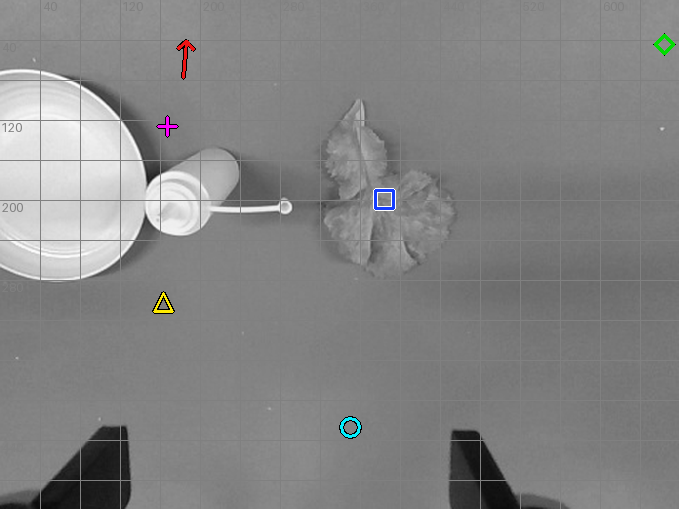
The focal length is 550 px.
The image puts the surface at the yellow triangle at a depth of 56.7 cm.
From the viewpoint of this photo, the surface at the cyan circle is 61.8 cm away.
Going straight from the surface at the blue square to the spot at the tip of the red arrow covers 22.9 cm.
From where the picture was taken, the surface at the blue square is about 51.9 cm away.
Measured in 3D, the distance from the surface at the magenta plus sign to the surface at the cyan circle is 37.4 cm.
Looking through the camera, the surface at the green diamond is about 48.9 cm away.
